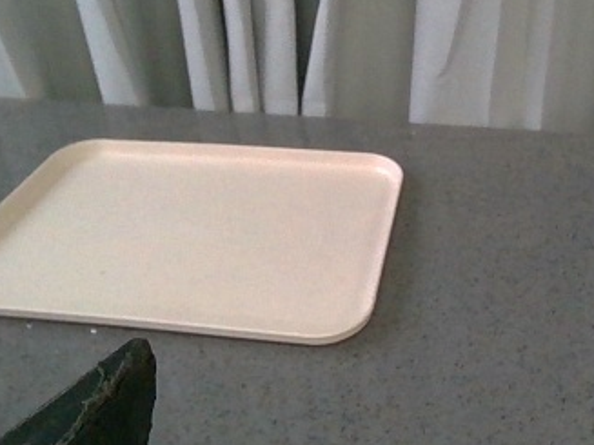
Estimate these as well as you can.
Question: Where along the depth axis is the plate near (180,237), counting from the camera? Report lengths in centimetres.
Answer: 56.4 centimetres

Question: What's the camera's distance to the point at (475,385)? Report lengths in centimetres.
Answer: 41.2 centimetres

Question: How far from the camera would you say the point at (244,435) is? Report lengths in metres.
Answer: 0.403 metres

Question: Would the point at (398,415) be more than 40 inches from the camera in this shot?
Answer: no

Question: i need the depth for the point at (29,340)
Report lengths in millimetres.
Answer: 485 millimetres

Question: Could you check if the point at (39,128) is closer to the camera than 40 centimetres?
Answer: no

